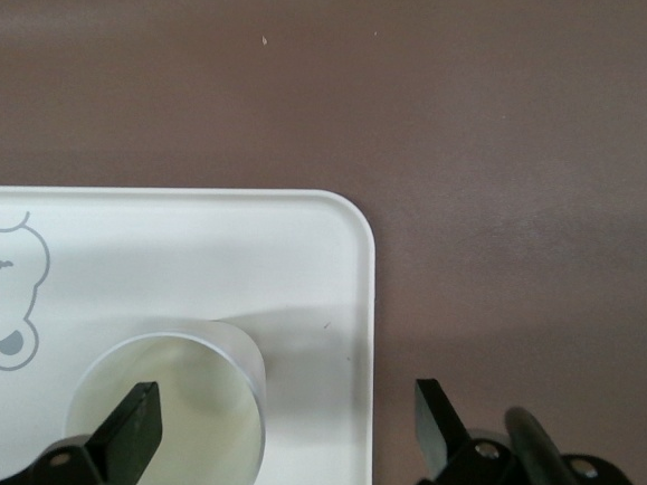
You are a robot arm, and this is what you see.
Prompt: A guess about which side of the bear drawing the cup is on turned out incorrect. Which side was guessed, left or right?
Response: left

Prompt: Suppose a robot drags the bear drawing a little to the left. Relative to the image, is that away from the centre or toward the centre?
Response: away from the centre

